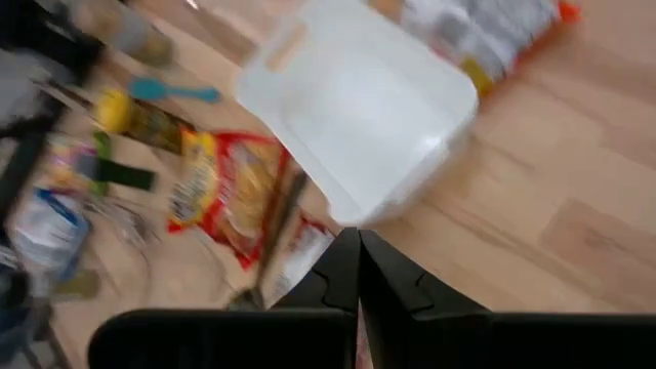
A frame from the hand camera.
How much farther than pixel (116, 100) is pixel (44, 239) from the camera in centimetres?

12.7

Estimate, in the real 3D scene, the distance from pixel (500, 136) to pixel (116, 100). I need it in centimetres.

39.1

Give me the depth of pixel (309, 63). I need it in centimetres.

35.5

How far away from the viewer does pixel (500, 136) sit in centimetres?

28.8

